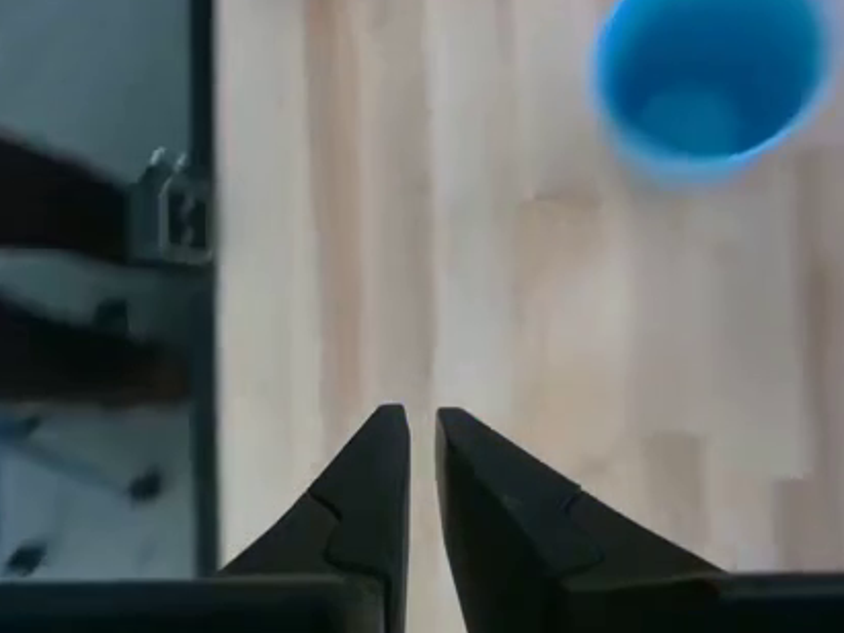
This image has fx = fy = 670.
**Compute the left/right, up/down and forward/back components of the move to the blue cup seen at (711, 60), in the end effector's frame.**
Right by 146 mm, then up by 61 mm, then forward by 234 mm

